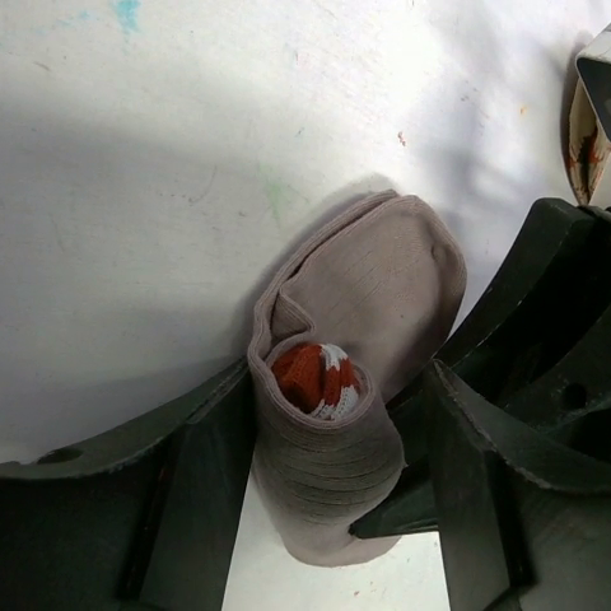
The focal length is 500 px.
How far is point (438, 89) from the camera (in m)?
0.197
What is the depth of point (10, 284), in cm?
9.9
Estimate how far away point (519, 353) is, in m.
0.180
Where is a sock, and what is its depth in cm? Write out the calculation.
Position in the image: (374, 285)
Endpoints: (290, 553), (388, 191)
Apparent size = √((388 - 290)² + (553 - 191)²) = 375 px
Actual size ≈ 12.5 cm
Depth = focal length × actual size / apparent size = 500 × 12.5 / 375 = 16.7 cm
